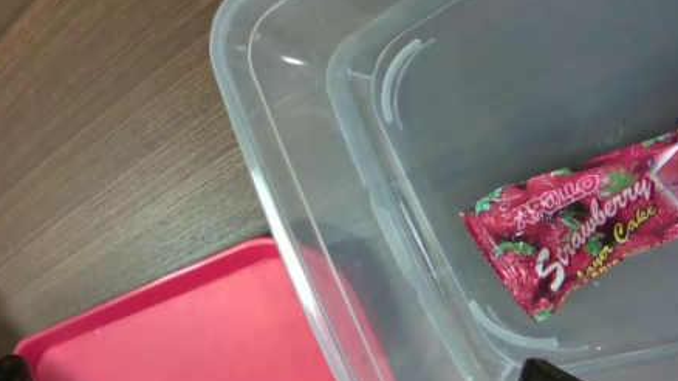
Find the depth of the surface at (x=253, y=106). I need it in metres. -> 0.159
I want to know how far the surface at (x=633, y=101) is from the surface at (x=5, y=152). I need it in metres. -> 0.387
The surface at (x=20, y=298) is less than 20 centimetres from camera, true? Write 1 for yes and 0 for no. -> 0
